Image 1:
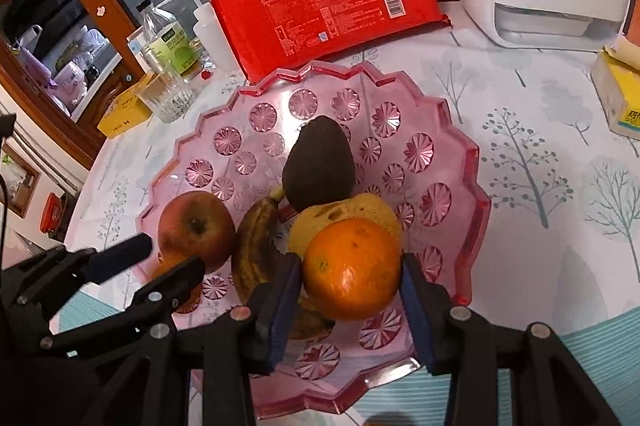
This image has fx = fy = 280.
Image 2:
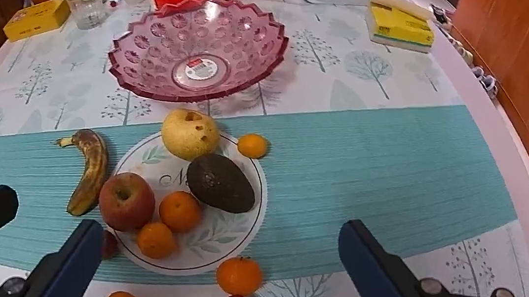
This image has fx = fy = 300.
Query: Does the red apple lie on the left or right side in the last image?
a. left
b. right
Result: a. left
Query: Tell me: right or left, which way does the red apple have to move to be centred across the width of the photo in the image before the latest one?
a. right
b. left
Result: a. right
